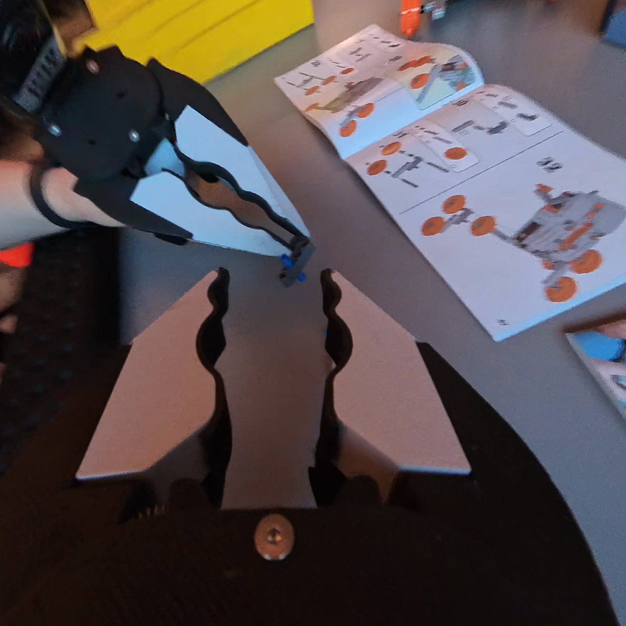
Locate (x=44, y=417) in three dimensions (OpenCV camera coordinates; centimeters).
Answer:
(-17.5, 6.7, 20.5)

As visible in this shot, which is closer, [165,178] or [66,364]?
[165,178]

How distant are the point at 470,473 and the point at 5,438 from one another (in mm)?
273

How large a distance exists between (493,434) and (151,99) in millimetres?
217

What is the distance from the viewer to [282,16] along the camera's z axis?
402 mm

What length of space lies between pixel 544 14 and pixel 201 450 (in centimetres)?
42.8

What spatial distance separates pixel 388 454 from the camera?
68 mm

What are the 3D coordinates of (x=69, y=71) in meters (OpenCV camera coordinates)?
(-0.133, -0.132, 0.168)

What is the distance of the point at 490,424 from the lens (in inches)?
3.00

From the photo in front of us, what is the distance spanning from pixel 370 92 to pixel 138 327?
0.275m

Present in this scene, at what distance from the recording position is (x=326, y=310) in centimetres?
12.8

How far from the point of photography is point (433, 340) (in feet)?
0.634

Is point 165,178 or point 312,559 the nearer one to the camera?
point 312,559

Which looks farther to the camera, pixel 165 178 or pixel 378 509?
pixel 165 178

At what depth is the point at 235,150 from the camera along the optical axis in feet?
0.622

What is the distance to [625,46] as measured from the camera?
0.256m

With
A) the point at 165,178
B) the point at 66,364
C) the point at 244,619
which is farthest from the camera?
the point at 66,364

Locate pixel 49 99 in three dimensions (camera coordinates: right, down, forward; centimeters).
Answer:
(-14.4, -11.6, 16.6)

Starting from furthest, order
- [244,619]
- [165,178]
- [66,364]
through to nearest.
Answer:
[66,364], [165,178], [244,619]

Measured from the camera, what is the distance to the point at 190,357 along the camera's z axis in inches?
3.37

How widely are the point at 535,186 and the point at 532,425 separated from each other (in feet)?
0.478

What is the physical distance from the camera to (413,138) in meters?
0.262

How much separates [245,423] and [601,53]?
14.13 inches
